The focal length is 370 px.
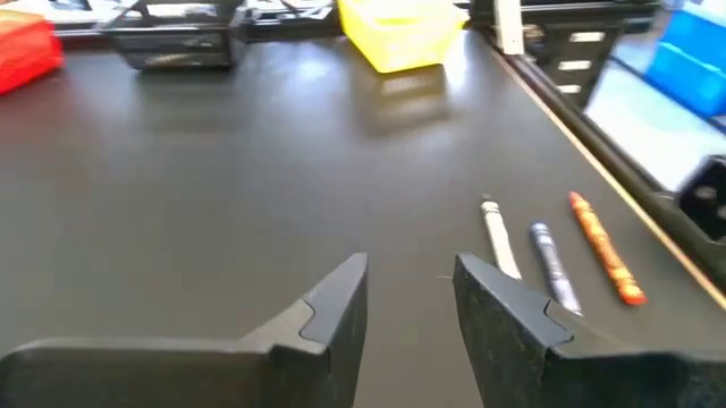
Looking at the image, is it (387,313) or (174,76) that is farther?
(174,76)

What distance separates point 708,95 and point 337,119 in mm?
2418

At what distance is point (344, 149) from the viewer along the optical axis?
330 millimetres

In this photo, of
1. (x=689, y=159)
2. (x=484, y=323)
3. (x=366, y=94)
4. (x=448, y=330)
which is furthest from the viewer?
(x=689, y=159)

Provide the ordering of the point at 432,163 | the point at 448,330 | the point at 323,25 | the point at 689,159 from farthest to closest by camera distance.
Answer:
the point at 689,159 > the point at 323,25 > the point at 432,163 > the point at 448,330

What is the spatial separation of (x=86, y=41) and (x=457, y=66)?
501 millimetres

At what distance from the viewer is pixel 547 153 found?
32.4 cm

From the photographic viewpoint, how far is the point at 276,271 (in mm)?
236

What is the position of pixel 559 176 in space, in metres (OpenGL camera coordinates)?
(0.159, 0.026, -0.300)

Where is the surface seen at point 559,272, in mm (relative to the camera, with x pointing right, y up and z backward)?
(118, -40, -222)

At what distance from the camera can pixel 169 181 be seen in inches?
11.84

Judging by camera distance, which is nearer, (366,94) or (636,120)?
(366,94)

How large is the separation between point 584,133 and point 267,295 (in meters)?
0.316

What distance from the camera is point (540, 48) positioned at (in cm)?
57.3

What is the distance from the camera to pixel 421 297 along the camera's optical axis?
22.1cm

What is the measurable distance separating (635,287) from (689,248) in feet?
0.218

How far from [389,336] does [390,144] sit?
0.603ft

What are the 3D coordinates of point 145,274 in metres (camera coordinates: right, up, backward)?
(-0.142, -0.044, -0.235)

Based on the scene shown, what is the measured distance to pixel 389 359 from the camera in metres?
0.192

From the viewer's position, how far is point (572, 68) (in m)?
0.600

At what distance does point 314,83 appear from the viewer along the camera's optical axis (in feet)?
1.380

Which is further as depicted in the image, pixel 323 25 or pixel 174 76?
pixel 323 25

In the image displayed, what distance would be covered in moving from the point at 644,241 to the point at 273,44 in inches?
18.76
